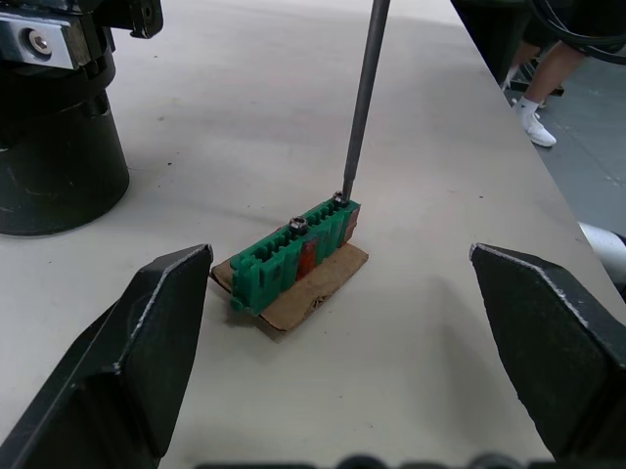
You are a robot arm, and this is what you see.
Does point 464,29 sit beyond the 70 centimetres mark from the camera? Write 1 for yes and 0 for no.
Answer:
0
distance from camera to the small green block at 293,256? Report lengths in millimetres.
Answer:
100 millimetres
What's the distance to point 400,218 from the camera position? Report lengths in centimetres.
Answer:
13.7 centimetres
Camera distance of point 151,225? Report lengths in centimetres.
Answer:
12.6 centimetres
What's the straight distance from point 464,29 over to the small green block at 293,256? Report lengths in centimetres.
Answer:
32.0 centimetres
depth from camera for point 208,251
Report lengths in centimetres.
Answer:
9.6 centimetres
